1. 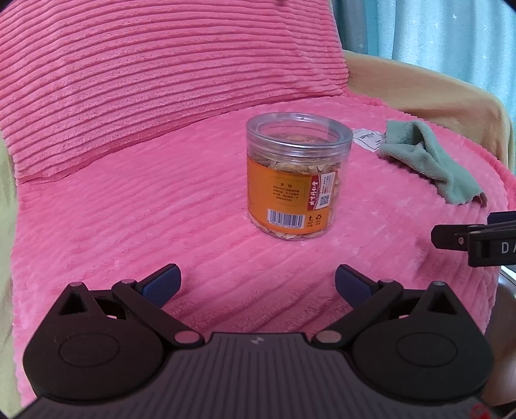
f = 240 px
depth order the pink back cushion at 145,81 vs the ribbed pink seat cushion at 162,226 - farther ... the pink back cushion
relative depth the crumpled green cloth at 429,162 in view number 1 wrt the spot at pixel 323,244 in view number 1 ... 0.055m
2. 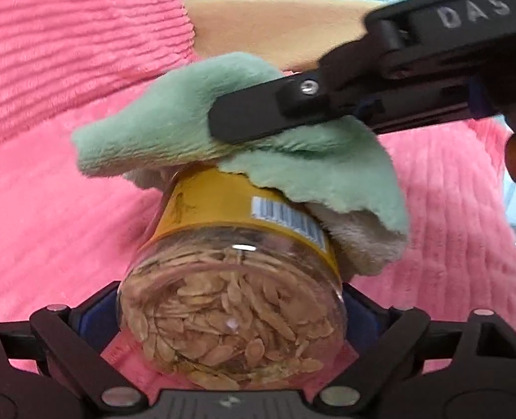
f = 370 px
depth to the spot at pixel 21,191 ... 0.258m
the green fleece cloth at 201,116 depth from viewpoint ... 0.132m
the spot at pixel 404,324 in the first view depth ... 0.060m
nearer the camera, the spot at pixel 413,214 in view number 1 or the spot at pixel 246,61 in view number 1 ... the spot at pixel 413,214 in view number 1
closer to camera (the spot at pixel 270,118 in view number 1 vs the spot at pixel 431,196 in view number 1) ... the spot at pixel 270,118 in view number 1
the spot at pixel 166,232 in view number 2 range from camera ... 0.117m
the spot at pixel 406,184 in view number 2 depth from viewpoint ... 0.272m
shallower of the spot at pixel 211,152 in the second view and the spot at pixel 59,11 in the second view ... the spot at pixel 211,152 in the second view
